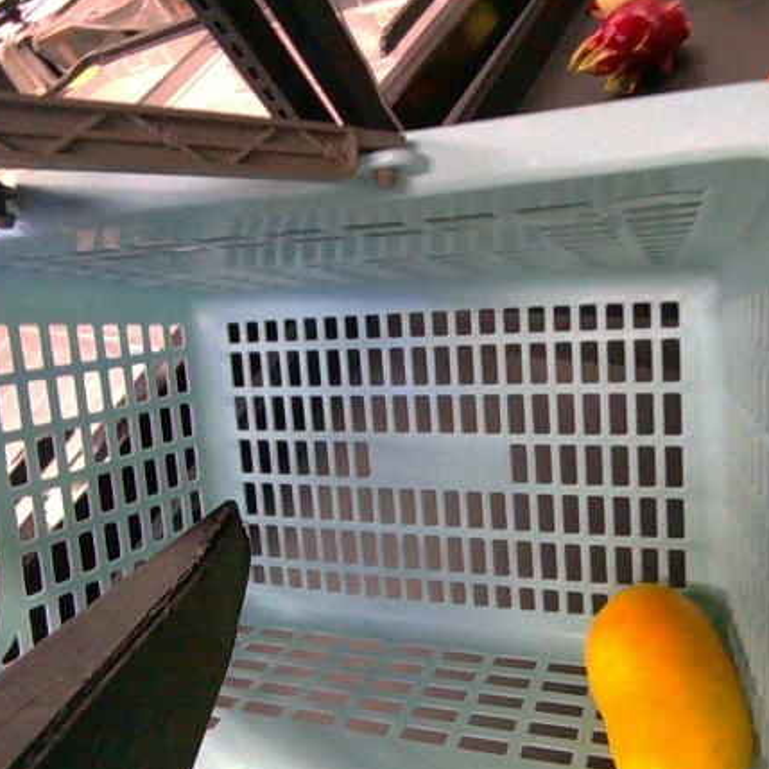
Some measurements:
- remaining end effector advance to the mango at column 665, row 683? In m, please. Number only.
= 0.112
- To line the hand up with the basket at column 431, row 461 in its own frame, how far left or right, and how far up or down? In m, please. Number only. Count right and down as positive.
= (-0.029, 0.192)
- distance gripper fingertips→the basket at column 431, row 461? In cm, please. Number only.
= 32.3
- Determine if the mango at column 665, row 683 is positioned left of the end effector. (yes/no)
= no
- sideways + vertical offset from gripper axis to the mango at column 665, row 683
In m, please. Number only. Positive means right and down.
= (0.075, 0.194)
